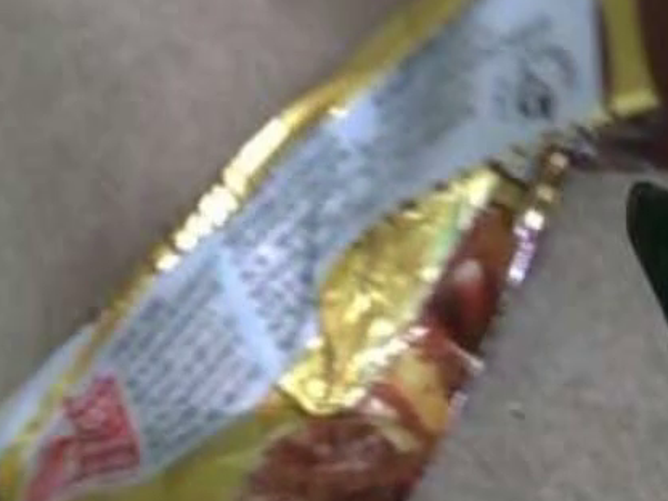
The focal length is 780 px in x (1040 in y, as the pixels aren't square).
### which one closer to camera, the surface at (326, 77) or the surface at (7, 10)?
surface at (326, 77)

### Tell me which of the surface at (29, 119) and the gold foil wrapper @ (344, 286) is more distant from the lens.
surface at (29, 119)

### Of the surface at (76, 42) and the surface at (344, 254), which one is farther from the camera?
surface at (76, 42)

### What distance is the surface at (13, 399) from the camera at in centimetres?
25.8

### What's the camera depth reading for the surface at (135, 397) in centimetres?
22.8

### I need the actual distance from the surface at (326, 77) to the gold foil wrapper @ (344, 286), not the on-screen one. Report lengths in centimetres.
4.0

